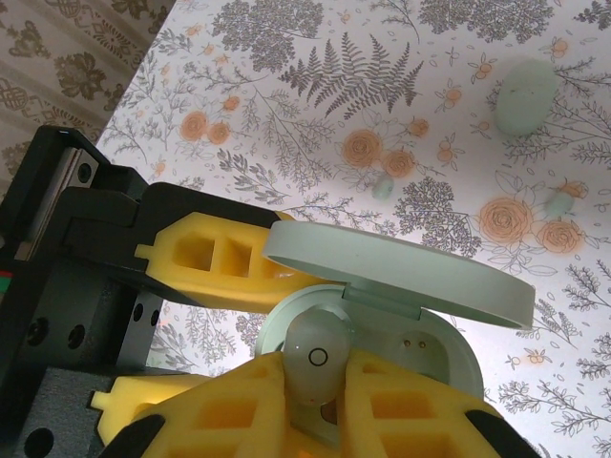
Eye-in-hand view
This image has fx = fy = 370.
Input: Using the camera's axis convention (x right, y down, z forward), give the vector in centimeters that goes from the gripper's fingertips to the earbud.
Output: (0.1, -1.0, -1.2)
